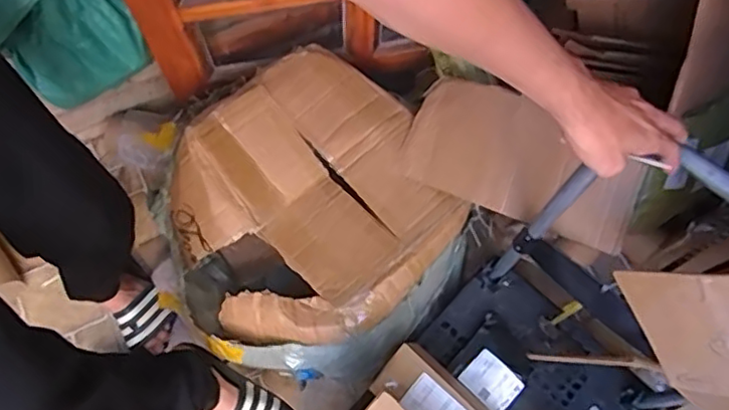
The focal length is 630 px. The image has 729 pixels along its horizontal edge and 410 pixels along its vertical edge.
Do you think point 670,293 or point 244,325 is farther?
point 244,325

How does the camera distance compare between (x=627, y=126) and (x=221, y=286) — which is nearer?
(x=627, y=126)

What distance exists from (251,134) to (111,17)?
31.4 centimetres

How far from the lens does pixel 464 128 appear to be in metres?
1.103

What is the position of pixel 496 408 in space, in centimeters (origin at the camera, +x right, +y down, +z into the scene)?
(23.3, 36.1, 111.9)

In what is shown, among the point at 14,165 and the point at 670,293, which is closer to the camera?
the point at 14,165

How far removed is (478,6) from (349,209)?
764 millimetres

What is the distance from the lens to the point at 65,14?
1.019m

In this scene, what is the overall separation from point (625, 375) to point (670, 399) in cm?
10.3

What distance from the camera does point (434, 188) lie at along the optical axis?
1.117 metres

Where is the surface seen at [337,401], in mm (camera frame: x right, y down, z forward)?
(-55, 396, 1267)

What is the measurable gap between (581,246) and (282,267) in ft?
2.087

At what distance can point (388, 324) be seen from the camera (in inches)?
44.34

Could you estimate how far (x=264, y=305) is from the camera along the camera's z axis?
110.2 centimetres

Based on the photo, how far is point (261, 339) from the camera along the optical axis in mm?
1105

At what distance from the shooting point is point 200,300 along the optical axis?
3.920ft

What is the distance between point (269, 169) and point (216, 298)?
271mm

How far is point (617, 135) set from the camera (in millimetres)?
562

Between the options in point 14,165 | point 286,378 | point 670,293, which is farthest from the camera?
point 286,378

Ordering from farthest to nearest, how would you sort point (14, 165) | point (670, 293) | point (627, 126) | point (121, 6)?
point (121, 6), point (670, 293), point (14, 165), point (627, 126)

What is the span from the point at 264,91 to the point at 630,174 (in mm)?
658

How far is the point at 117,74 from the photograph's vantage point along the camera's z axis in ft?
3.698

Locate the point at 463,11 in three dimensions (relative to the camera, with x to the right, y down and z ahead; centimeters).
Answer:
(6.8, -13.4, 43.2)
